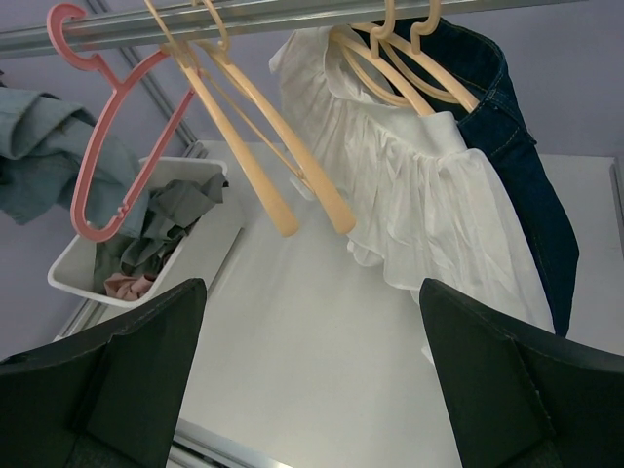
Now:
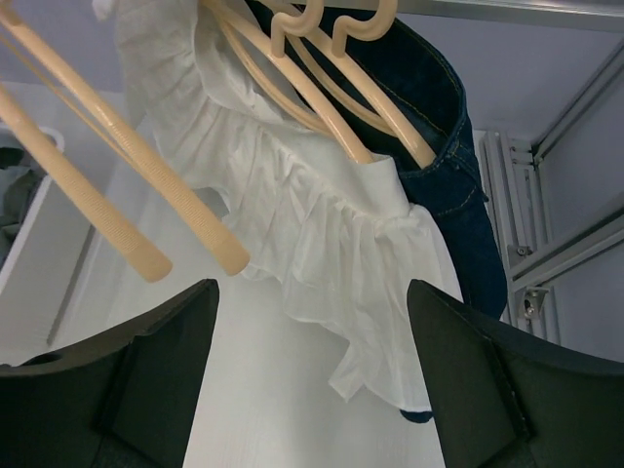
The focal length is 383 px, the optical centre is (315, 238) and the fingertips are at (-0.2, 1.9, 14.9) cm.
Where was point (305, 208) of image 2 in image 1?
[395, 170]
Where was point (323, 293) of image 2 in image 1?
[413, 252]
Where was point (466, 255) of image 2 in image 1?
[521, 190]
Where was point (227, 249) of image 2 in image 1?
[338, 207]
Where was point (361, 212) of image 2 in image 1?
[429, 156]
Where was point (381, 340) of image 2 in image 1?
[454, 275]
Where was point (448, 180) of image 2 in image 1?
[490, 120]
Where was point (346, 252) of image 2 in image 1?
[422, 194]
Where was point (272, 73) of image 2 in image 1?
[373, 74]
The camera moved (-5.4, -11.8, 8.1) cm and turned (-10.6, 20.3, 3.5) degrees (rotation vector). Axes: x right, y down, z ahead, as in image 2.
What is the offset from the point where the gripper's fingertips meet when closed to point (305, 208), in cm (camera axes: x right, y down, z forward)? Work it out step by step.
In image 1: (395, 170)
Lens distortion: small
Corrected for the turn = (395, 170) rotated by (10.6, -20.3, -3.5) degrees = (251, 93)
Shift in y = 93 - 208 = -115 px
Pixels from centre = 93 - 238 = -145 px
Depth = (focal length · move down - pixels from centre · move ahead) / shift = (383 · (-11.8) - (-145) · 8.1) / (-115) = (-4519.4 - (-1174.5)) / (-115) = -3344.9 / (-115) = 29.1 cm
Right of the camera = (x - centre x) · depth / focal length = (305 - 315) · 29.1 / 383 = -0.8 cm
Down from the camera = (y - centre y) · depth / focal length = (208 - 238) · 29.1 / 383 = -2.3 cm
Offset = (right, down, depth) - fingertips = (-0.8, -2.3, 29.1) - (-0.2, 1.9, 14.9) = (-0.6, -4.2, 14.2) cm
Is that point where the fingertips would close? no
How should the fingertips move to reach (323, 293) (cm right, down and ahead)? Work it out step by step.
In image 1: (413, 252)
Lens distortion: small
Corrected for the turn = (413, 252) rotated by (10.6, -20.3, -3.5) degrees = (274, 179)
Shift in y = 179 - 293 = -114 px
Pixels from centre = 179 - 238 = -59 px
Depth = (focal length · move down - pixels from centre · move ahead) / shift = (383 · (-11.8) - (-59) · 8.1) / (-114) = (-4519.4 - (-477.9)) / (-114) = -4041.5 / (-114) = 35.5 cm
Right of the camera = (x - centre x) · depth / focal length = (323 - 315) · 35.5 / 383 = 0.7 cm
Down from the camera = (y - centre y) · depth / focal length = (293 - 238) · 35.5 / 383 = 5.1 cm
Offset = (right, down, depth) - fingertips = (0.7, 5.1, 35.5) - (-0.2, 1.9, 14.9) = (0.9, 3.2, 20.6) cm
Is that point where the fingertips would close? no
